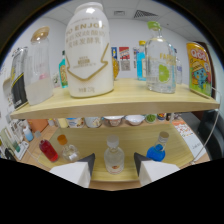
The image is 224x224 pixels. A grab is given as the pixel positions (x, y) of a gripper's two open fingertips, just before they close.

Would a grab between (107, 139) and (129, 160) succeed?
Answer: Yes

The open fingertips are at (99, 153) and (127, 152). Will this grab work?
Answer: Yes

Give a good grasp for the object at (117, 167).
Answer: [[98, 153], [128, 151]]

